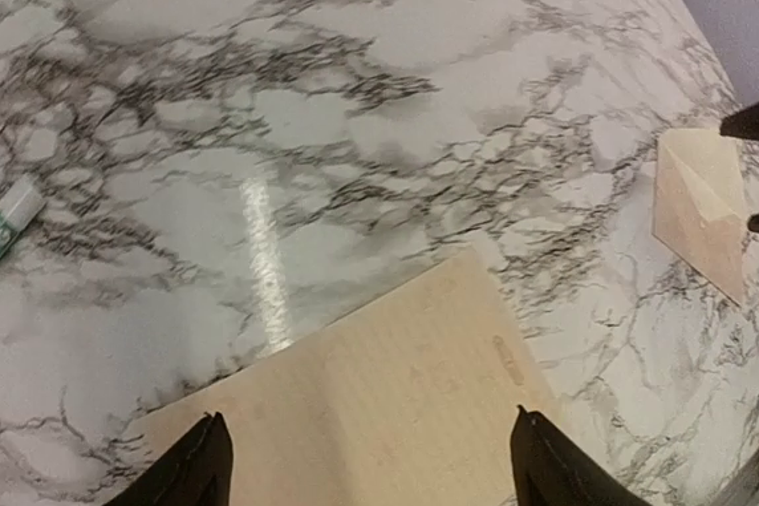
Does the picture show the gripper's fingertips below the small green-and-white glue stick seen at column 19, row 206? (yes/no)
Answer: yes
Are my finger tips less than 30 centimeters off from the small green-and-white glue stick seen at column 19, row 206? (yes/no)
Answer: yes
